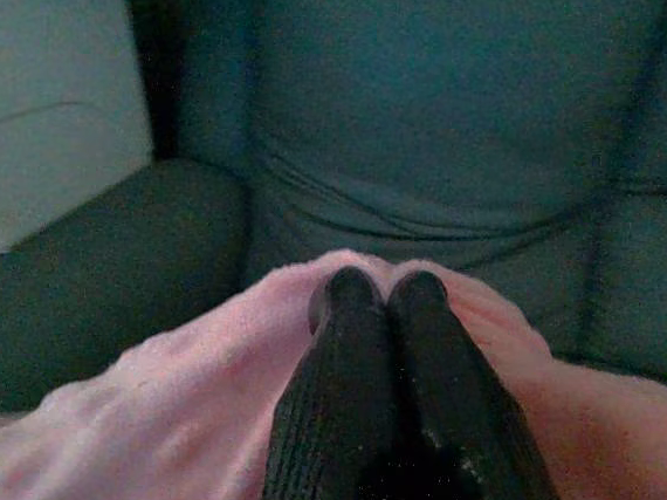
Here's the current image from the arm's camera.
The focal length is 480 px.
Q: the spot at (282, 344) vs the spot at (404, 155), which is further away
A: spot at (404, 155)
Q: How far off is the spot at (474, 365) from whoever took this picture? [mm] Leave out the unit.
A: 67
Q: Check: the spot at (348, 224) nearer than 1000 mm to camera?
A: yep
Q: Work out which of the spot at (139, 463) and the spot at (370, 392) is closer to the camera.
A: spot at (370, 392)
